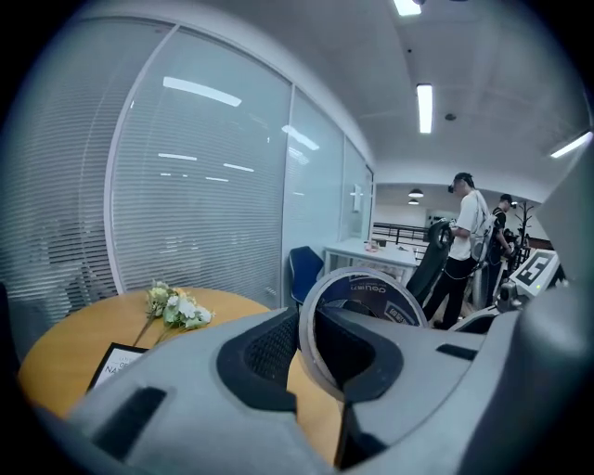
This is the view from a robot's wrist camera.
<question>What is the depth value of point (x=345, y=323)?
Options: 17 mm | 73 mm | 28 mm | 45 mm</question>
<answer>73 mm</answer>
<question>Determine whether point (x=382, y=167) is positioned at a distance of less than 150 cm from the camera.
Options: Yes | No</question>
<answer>No</answer>
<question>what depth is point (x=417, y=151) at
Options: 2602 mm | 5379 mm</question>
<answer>2602 mm</answer>
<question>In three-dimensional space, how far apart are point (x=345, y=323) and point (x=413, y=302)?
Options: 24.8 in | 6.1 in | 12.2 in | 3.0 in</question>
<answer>3.0 in</answer>
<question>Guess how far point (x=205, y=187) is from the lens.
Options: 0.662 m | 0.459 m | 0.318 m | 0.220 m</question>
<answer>0.662 m</answer>
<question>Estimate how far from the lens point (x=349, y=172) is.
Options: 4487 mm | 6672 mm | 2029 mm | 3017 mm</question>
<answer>2029 mm</answer>
